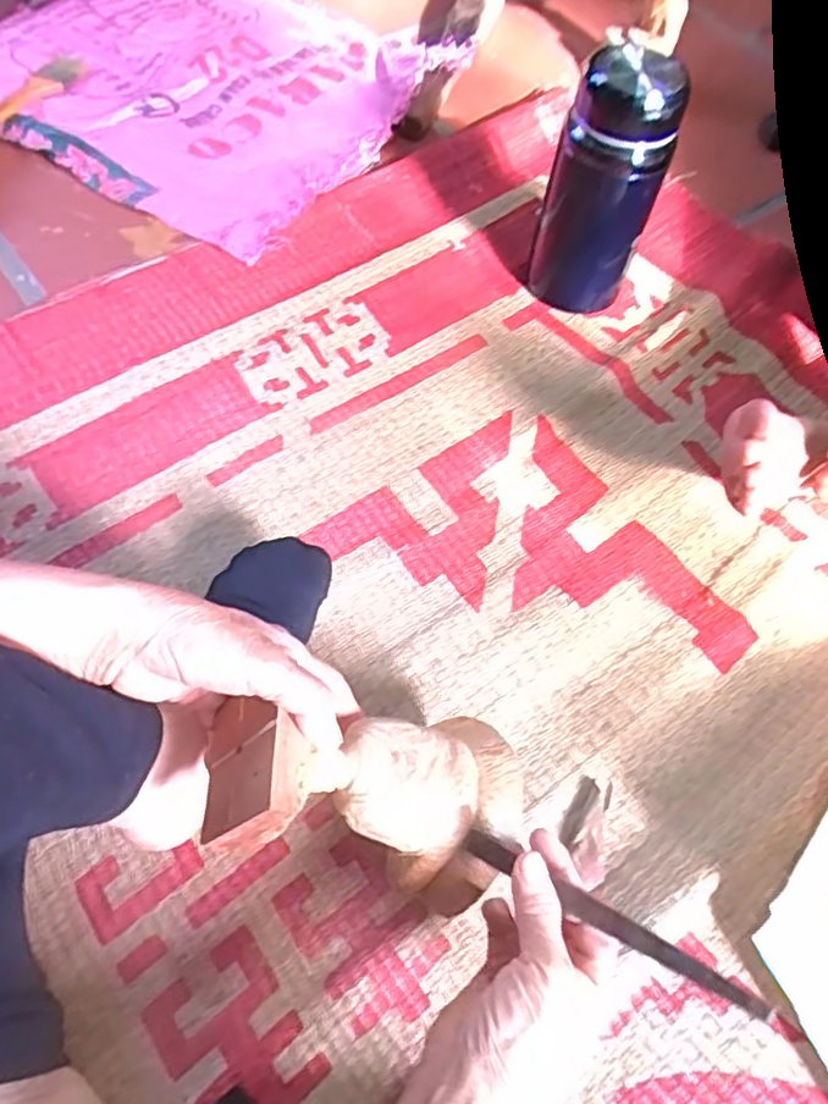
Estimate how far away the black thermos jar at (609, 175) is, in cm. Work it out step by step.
Edges: (651, 48), (556, 308)
True span ~ 24.9 cm
Span in the image = sqrt((651 - 556)**2 + (308 - 48)**2) = 277 px
Focal length ~ 740 px
Depth = focal length * true span / span in the image = 740 * 24.9 / 277 = 66.5 cm
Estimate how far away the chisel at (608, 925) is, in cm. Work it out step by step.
Edges: (466, 835), (769, 1020)
True span ~ 18.0 cm
Span in the image = sqrt((769 - 466)**2 + (1020 - 835)**2) = 355 px
Depth = focal length * true span / span in the image = 740 * 18.0 / 355 = 37.5 cm
